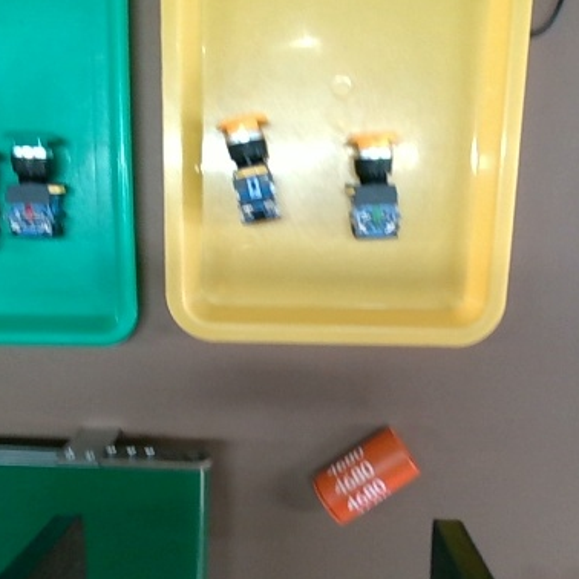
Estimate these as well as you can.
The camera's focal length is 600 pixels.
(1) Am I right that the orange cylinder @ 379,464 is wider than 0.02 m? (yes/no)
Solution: yes
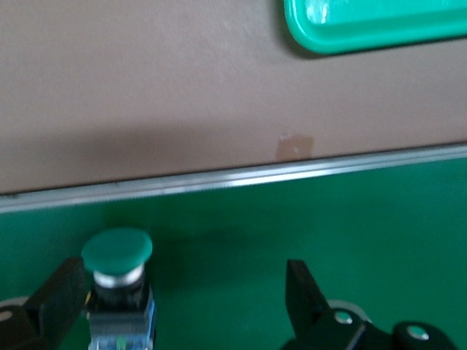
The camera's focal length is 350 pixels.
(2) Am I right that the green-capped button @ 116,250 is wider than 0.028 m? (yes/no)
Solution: yes
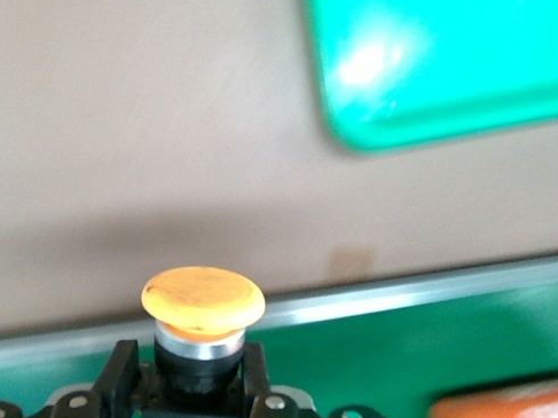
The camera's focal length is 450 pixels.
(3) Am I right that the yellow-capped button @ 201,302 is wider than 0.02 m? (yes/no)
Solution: yes
